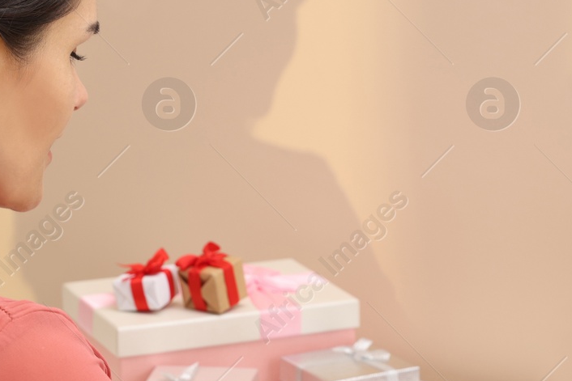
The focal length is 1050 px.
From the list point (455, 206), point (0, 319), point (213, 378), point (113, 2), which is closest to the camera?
point (0, 319)

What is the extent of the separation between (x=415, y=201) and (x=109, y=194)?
0.65m

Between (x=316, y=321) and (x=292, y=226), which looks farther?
(x=292, y=226)

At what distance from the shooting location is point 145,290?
1.41 meters

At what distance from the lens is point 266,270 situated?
1586 millimetres

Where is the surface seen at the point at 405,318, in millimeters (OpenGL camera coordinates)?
(194, -207, -1682)

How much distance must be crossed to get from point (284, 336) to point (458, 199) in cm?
35

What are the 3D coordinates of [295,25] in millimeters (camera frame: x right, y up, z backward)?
(16, 270, -1744)

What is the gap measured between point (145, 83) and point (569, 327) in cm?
89

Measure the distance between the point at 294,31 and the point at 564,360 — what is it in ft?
2.25

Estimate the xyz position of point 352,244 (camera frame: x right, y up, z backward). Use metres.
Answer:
(0.11, -0.09, -1.72)

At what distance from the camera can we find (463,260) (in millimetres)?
1592

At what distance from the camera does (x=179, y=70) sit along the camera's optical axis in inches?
74.2

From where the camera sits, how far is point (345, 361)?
54.7 inches

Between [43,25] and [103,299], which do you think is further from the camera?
[103,299]

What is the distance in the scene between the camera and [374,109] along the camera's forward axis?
166 centimetres

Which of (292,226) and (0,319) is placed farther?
(292,226)

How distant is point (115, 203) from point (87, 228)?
0.09 metres

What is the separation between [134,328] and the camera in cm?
136

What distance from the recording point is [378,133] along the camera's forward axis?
5.45ft

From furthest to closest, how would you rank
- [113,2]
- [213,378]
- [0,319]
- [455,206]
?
1. [113,2]
2. [455,206]
3. [213,378]
4. [0,319]

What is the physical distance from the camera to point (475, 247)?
5.16 ft

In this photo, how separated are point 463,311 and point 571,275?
202 mm
